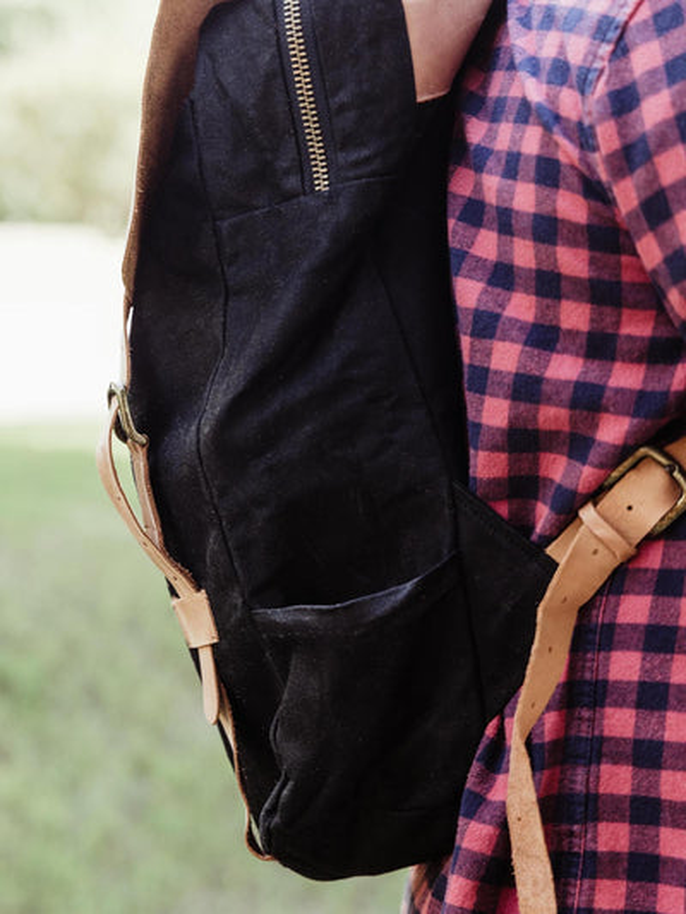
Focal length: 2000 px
What's the range from the camera to the brown leather strap @ (x=182, y=583)? Tell me briefly.
The camera sees the brown leather strap @ (x=182, y=583) at a depth of 0.963 m.
How distant is the metal buckle @ (x=124, y=415) from the leather strap end @ (x=210, y=685)? Tell me briefly.
The straight-line distance between the leather strap end @ (x=210, y=685) and the metal buckle @ (x=124, y=415) is 0.140 m.
What is the direct line distance between the brown leather strap @ (x=182, y=583) and the surface at (x=494, y=637)? Tell me briefly.
The distance separating the brown leather strap @ (x=182, y=583) and the surface at (x=494, y=637) is roughly 0.161 m.
